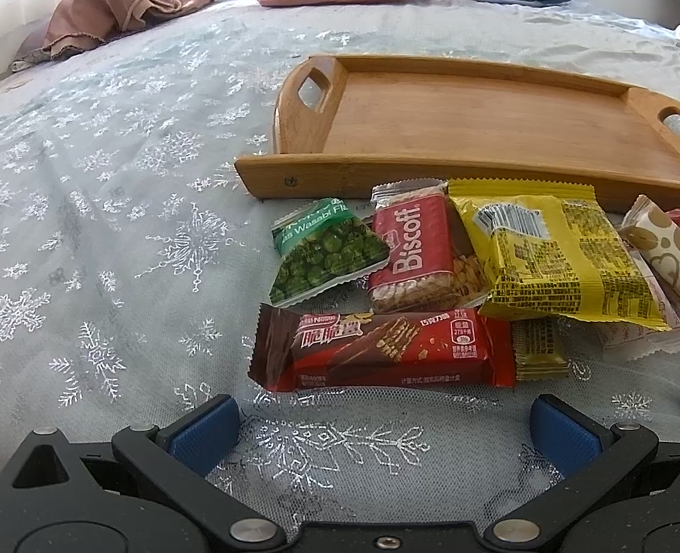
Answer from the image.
What's the depth of the yellow crinkled foil packet located at <562, 262> in this frame, in meters? Answer in JSON. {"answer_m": 0.150}
What's the depth of the long red-and-brown wafer bar packet located at <385, 349> in this frame, in meters? Answer in JSON. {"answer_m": 0.147}
What's the depth of the small green wasabi-pea pouch located at <324, 256> in this frame, in meters? Answer in JSON. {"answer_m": 0.181}
What's the depth of the pale blue snowflake-patterned bedspread located at <90, 226> in this frame, in meters? Answer in JSON. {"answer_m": 0.241}
What's the depth of the spot at <405, 373> in this frame, in meters? Answer in JSON. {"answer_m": 0.145}
